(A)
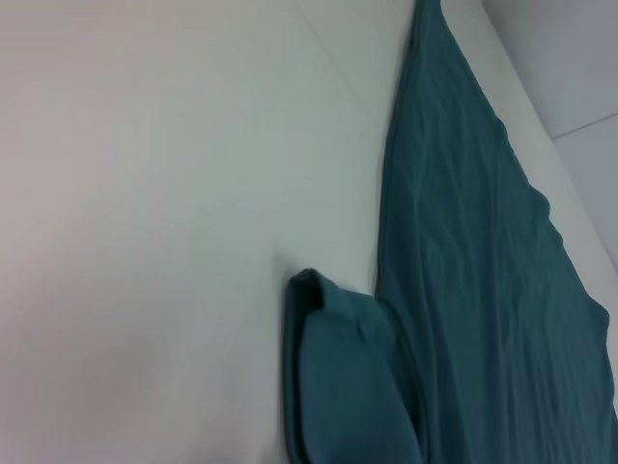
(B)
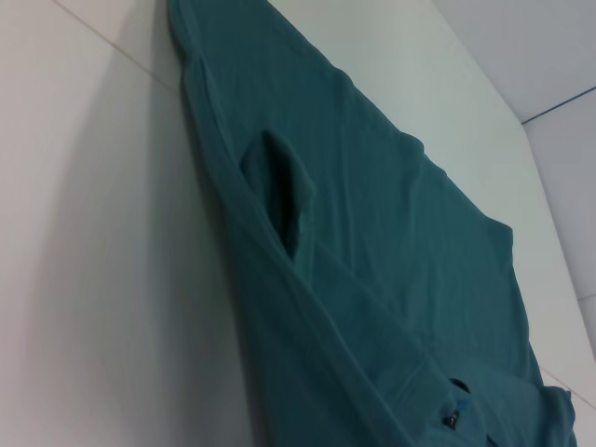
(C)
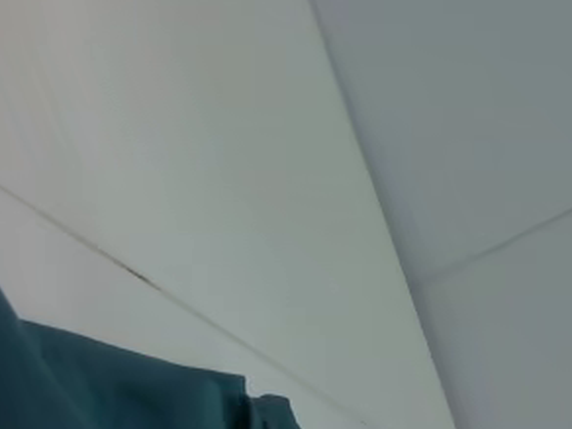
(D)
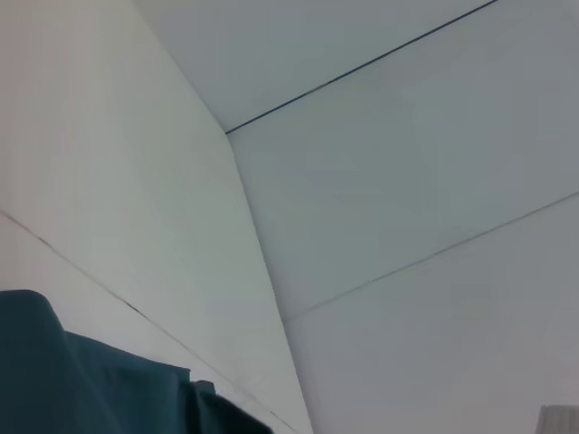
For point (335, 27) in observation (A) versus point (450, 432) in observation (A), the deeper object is point (335, 27) in observation (A).
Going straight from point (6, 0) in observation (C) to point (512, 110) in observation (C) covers 0.580 m.
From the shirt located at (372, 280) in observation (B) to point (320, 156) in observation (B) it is 0.100 m.
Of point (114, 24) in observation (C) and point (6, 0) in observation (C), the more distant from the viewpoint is point (114, 24) in observation (C).
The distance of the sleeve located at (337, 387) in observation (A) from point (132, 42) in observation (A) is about 0.155 m.
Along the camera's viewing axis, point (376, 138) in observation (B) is 0.522 m out.
